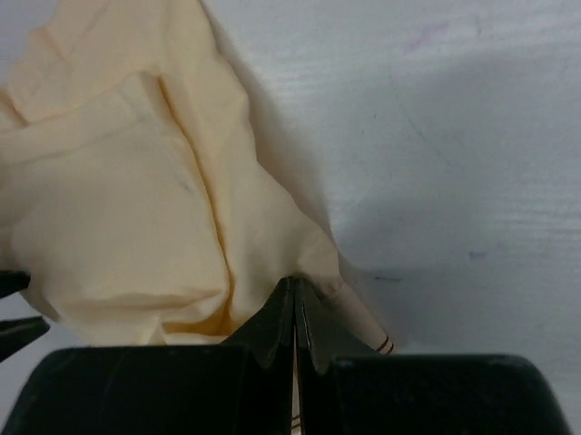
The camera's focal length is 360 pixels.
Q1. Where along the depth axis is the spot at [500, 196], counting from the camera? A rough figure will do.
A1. 4 in

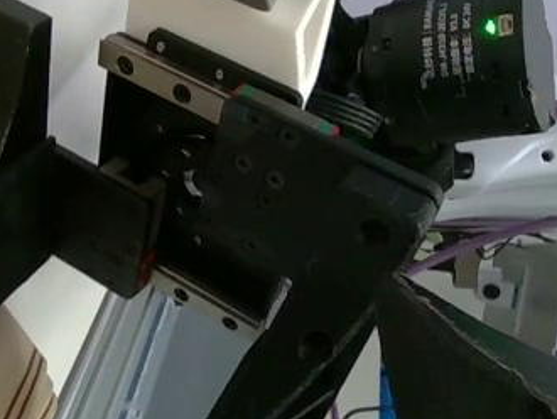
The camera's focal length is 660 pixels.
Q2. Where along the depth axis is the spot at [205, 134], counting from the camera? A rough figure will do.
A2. 8 in

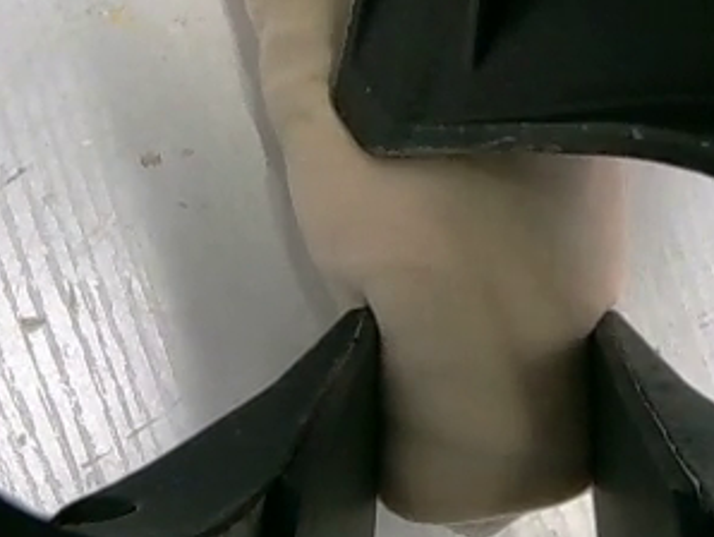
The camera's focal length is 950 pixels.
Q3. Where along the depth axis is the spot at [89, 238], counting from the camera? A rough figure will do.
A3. 6 in

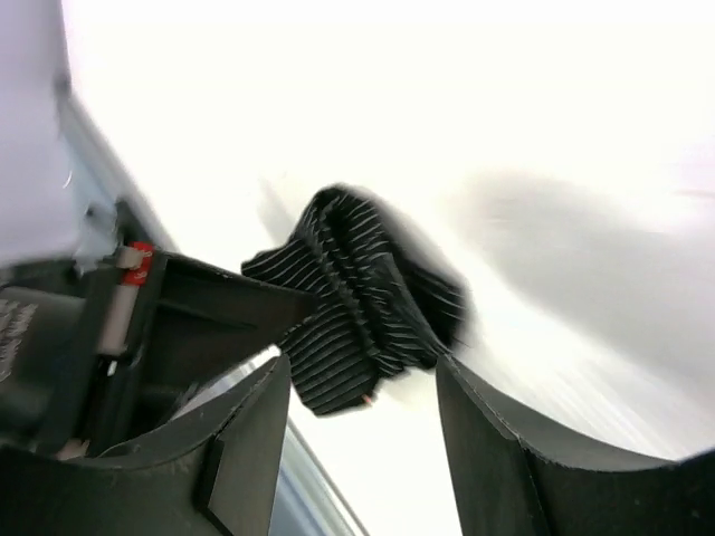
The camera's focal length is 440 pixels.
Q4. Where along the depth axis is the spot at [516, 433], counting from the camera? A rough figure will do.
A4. 3 in

